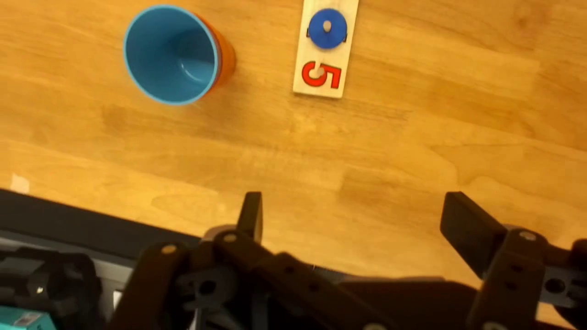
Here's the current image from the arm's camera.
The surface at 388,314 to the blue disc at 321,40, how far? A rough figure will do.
31 centimetres
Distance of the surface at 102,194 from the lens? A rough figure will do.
44 centimetres
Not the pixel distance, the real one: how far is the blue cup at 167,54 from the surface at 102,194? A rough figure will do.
21 centimetres
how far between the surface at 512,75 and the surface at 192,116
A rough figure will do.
35 centimetres
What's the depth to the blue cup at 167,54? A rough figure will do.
35 centimetres
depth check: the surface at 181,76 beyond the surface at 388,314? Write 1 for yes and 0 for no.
1
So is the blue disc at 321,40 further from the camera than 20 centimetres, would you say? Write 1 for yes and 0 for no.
1
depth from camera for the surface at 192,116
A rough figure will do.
40 centimetres
